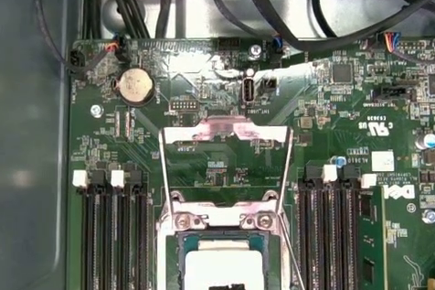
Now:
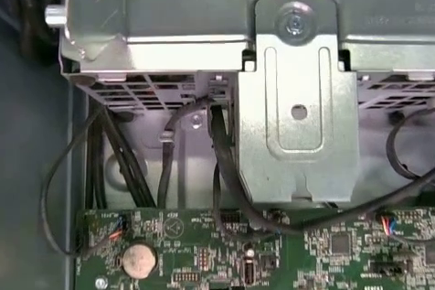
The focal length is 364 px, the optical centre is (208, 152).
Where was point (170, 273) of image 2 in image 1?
[167, 101]
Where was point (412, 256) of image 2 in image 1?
[416, 86]
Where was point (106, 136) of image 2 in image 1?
out of view
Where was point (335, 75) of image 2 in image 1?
out of view
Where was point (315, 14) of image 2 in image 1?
out of view
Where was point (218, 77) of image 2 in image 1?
out of view
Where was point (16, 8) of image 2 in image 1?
out of view
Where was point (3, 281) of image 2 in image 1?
out of view
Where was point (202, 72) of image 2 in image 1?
out of view
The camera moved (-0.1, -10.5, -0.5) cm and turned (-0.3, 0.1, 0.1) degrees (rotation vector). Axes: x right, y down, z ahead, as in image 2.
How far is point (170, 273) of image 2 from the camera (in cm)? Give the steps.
Match in image 1: (167, 101)
Lens distortion: small
Corrected for the turn = (167, 101) rotated by (0.3, -0.1, -0.1) degrees = (166, 99)
Disparity in y = 99 - 273 = -174 px
Pixels from centre = 99 - 152 = -53 px
Depth = (focal length · move down - pixels from centre · move ahead) / disparity = (364 · (-10.5) - (-53) · (-0.5)) / (-174) = (-3822 - 26.5) / (-174) = -3848.5 / (-174) = 22.1 cm
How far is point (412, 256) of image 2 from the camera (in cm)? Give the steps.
Match in image 1: (416, 86)
Lens distortion: small
Corrected for the turn = (416, 86) rotated by (0.3, -0.1, -0.1) degrees = (415, 84)
Disparity in y = 84 - 256 = -172 px
Pixels from centre = 84 - 152 = -68 px
Depth = (focal length · move down - pixels from centre · move ahead) / disparity = (364 · (-10.5) - (-68) · (-0.5)) / (-172) = (-3822 - 34) / (-172) = -3856 / (-172) = 22.4 cm
